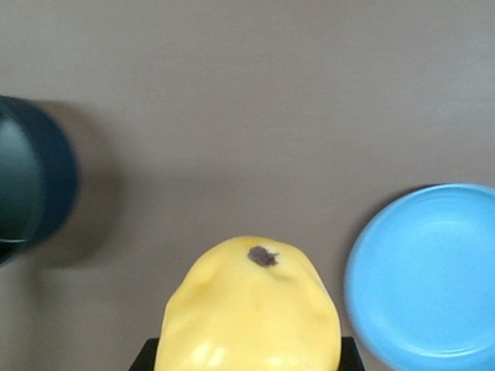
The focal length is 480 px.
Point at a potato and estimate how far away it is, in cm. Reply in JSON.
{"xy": [244, 361], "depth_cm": 12.2}
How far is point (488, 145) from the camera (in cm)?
45.7
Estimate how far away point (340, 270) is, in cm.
48.1
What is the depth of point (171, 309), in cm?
14.1
